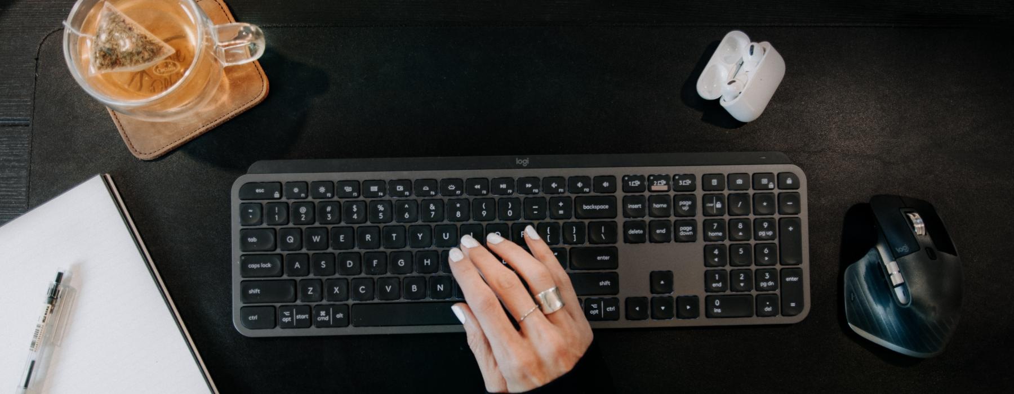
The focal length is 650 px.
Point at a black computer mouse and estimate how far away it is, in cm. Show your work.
Location: (904, 281)
Opposite edges: (904, 353), (907, 197)
Apparent size = sqrt((907 - 904)^2 + (353 - 197)^2) = 156 px
Real size: about 11.6 cm
Depth = focal length * real size / apparent size = 650 * 11.6 / 156 = 48.3 cm
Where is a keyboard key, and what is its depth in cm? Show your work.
Location: (403, 314)
Opposite edges: (352, 315), (453, 313)
Apparent size = sqrt((453 - 352)^2 + (315 - 313)^2) = 101 px
Real size: about 7.7 cm
Depth = focal length * real size / apparent size = 650 * 7.7 / 101 = 49.6 cm
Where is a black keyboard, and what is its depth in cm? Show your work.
Location: (569, 201)
Opposite edges: (232, 245), (804, 233)
Apparent size = sqrt((804 - 232)^2 + (245 - 233)^2) = 572 px
Real size: about 43.7 cm
Depth = focal length * real size / apparent size = 650 * 43.7 / 572 = 49.7 cm
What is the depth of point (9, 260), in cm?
50.5
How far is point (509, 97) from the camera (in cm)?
52.9
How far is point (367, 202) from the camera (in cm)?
49.8
